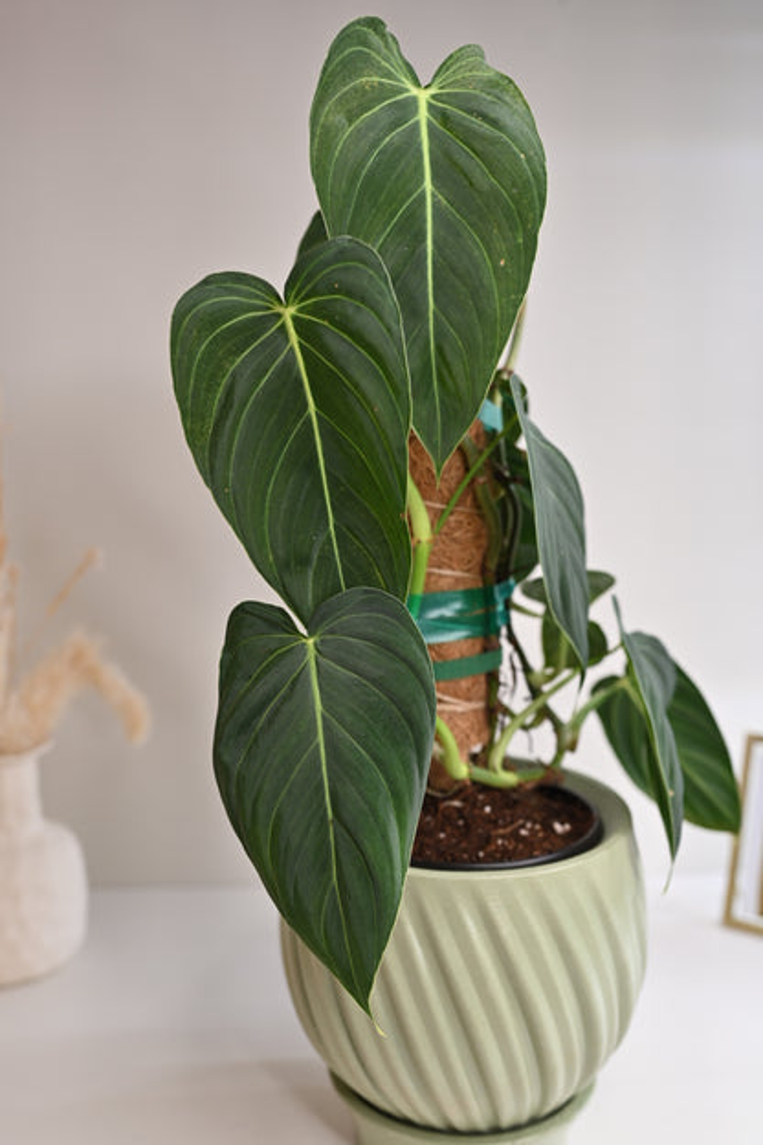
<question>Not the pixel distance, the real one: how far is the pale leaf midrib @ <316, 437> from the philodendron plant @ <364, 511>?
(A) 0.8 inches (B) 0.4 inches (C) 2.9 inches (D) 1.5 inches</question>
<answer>(D) 1.5 inches</answer>
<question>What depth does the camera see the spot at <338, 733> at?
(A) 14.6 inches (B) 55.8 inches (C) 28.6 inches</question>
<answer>(C) 28.6 inches</answer>
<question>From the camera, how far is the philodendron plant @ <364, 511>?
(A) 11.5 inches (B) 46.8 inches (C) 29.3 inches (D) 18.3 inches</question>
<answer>(C) 29.3 inches</answer>
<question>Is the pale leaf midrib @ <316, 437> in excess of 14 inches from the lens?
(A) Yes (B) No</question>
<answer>(A) Yes</answer>
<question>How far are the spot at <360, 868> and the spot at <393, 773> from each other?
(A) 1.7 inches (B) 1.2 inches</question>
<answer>(A) 1.7 inches</answer>
